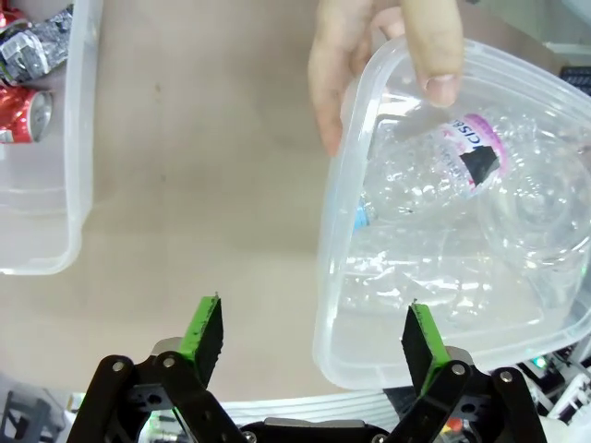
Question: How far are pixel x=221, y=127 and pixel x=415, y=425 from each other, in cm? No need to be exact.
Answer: 31 cm

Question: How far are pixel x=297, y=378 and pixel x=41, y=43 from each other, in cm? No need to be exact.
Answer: 53 cm

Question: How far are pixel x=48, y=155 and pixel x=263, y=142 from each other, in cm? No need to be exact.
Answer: 24 cm

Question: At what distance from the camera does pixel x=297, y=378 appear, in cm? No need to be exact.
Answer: 47 cm

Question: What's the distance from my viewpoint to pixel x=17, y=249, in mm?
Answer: 308 mm

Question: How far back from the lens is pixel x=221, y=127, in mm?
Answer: 319 mm

